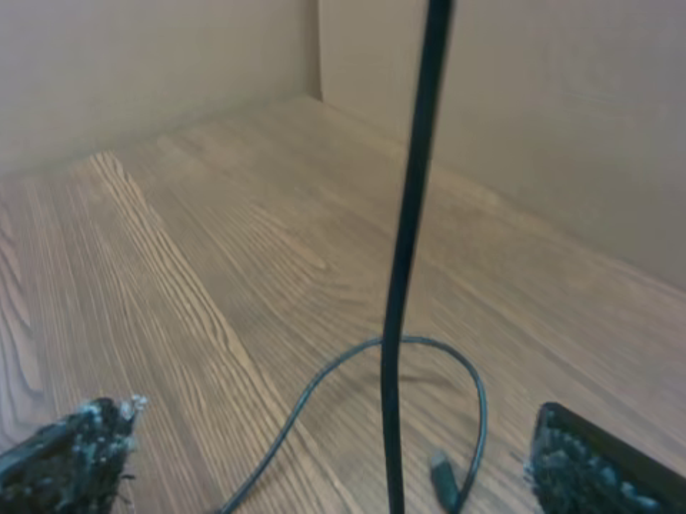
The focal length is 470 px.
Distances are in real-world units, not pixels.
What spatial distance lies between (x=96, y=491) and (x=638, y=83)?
505 millimetres

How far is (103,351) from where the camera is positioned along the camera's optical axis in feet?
1.382

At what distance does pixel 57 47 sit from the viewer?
660 mm

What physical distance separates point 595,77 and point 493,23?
13.6cm

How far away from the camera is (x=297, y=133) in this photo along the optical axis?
779mm

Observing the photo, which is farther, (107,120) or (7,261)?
(107,120)

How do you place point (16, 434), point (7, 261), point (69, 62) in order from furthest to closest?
point (69, 62), point (7, 261), point (16, 434)

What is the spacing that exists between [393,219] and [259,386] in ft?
0.896

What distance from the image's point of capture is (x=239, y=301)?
465 mm

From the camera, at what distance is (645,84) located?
0.418 metres

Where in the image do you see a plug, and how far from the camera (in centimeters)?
(445, 479), 31.8 centimeters

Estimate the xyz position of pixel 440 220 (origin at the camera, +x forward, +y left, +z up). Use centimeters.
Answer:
(56.1, -11.8, 4.4)

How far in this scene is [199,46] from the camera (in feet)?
2.534

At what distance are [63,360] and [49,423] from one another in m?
0.066

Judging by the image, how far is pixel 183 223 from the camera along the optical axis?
0.582m

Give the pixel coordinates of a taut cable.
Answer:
[405, 271]

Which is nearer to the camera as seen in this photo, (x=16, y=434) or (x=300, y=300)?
(x=16, y=434)

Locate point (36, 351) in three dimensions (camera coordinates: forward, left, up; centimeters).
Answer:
(42.5, 28.6, -8.9)

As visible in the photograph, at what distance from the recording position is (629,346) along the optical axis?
15.85 inches
